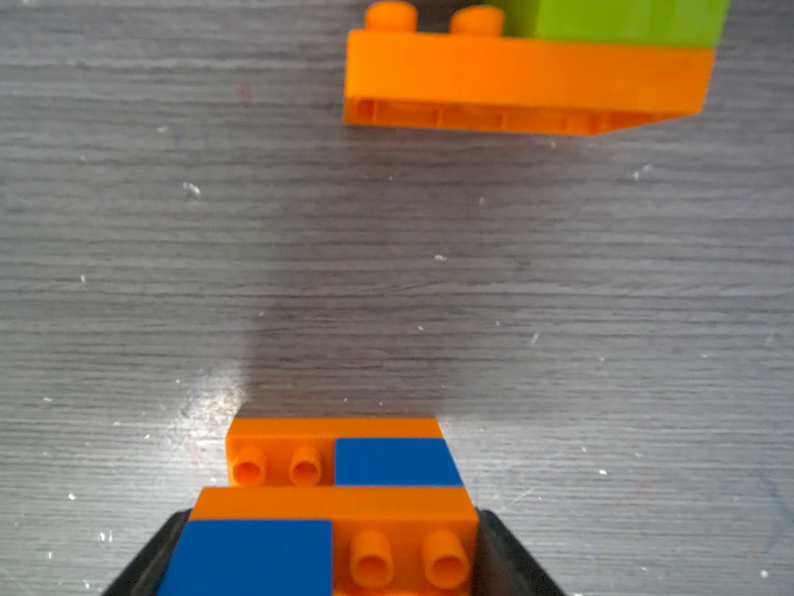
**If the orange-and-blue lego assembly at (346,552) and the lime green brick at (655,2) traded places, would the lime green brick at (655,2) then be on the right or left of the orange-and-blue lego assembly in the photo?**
left

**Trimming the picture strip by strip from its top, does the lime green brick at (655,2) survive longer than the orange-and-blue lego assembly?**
no

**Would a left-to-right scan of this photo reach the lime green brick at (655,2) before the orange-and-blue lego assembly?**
no

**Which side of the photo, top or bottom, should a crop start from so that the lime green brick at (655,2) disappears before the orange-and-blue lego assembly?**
top

